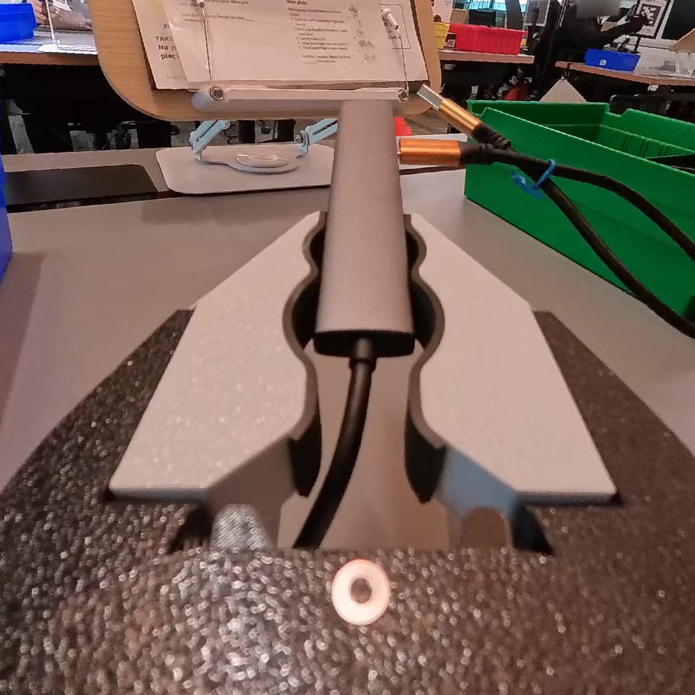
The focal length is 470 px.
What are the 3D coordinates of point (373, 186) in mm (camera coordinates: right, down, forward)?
(8, -48, 129)

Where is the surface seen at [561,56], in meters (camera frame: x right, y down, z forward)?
(1.611, -2.194, 3.144)

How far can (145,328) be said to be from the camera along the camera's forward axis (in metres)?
0.284

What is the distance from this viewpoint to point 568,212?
0.254 m

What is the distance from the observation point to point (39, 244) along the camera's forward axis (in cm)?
35.4

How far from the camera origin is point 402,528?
0.199 metres

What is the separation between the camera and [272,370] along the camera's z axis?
0.277 ft

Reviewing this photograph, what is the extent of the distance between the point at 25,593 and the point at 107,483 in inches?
0.53

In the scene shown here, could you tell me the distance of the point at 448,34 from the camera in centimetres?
202.2

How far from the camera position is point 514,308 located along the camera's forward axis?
0.095 m

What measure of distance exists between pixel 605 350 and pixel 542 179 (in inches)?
5.77

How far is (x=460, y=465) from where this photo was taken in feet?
0.234

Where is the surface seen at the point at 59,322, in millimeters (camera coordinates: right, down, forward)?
(-168, -19, 285)

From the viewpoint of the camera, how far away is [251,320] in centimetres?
9.4

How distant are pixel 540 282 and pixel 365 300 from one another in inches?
12.05
